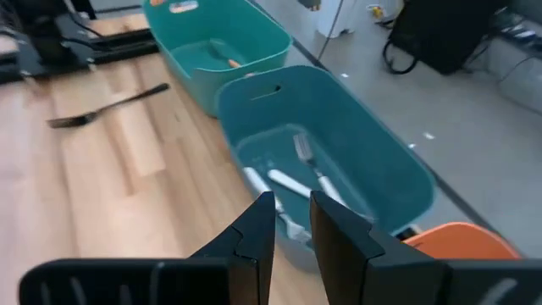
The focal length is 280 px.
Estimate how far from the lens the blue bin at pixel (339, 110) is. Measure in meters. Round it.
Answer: 0.42 meters or so.
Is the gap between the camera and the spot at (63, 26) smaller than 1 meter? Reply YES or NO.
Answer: YES.
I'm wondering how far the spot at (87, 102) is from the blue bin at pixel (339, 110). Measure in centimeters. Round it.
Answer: Just about 45 centimeters.
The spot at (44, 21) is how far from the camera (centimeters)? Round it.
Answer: It's roughly 47 centimeters from the lens.
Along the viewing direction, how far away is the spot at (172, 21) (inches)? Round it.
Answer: 22 inches from the camera.
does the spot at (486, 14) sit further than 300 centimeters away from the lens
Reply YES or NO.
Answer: NO.
